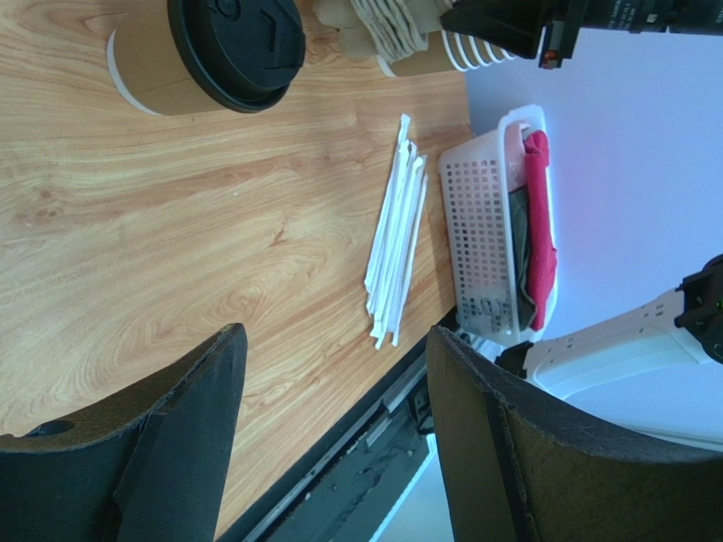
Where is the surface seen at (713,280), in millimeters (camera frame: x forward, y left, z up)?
(451, -316, -8)

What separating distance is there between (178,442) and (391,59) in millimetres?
430

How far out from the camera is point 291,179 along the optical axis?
1.474 feet

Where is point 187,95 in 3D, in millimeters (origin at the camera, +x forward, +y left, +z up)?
(278, 101, 101)

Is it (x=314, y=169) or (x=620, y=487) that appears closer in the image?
(x=620, y=487)

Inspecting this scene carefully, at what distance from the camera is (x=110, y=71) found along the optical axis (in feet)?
0.996

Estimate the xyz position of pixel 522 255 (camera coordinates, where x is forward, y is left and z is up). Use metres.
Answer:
(0.662, -0.213, 0.021)

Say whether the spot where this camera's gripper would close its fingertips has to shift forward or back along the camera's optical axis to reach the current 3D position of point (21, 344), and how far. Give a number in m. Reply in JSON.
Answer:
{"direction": "forward", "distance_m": 0.111}

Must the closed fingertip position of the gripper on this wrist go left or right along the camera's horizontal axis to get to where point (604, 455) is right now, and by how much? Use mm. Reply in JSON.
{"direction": "right", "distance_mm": 35}

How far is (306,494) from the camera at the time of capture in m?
0.464

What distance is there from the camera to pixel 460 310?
76.2cm

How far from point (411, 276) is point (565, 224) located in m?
0.366

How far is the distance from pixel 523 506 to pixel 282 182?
1.299 ft

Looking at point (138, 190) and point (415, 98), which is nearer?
point (138, 190)

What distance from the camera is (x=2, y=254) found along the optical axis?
253mm

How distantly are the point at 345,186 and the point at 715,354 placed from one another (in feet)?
1.235

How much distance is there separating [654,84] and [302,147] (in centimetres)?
57.7

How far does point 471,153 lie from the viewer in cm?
66.0

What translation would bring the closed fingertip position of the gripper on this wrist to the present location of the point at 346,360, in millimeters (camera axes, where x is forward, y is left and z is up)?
(372, 8, -75)

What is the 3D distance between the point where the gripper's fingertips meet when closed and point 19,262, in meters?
0.214

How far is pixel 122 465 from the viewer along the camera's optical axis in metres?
0.063

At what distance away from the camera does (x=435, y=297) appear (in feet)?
2.318

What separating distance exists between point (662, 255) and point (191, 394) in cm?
87.2

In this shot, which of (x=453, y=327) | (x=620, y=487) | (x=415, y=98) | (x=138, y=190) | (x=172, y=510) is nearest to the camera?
(x=620, y=487)

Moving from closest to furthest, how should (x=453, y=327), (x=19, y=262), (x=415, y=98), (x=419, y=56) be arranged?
(x=19, y=262) → (x=419, y=56) → (x=415, y=98) → (x=453, y=327)

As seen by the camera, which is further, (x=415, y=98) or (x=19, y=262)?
(x=415, y=98)

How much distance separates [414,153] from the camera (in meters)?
0.644
